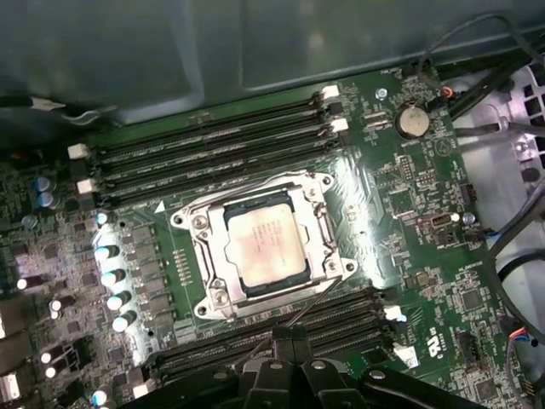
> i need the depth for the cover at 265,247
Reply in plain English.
From the lens, the cover at 265,247 is about 19.9 centimeters away.
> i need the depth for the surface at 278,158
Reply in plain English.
From the lens, the surface at 278,158 is about 20.7 centimeters away.
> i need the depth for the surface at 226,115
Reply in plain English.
From the lens, the surface at 226,115 is about 21.0 centimeters away.
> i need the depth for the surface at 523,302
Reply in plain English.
From the lens, the surface at 523,302 is about 23.8 centimeters away.
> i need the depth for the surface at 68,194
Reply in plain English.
From the lens, the surface at 68,194 is about 19.6 centimeters away.
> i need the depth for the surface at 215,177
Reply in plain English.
From the lens, the surface at 215,177 is about 20.3 centimeters away.
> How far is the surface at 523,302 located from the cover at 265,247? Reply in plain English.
In the real scene, the surface at 523,302 and the cover at 265,247 are separated by 19.2 centimeters, point to point.
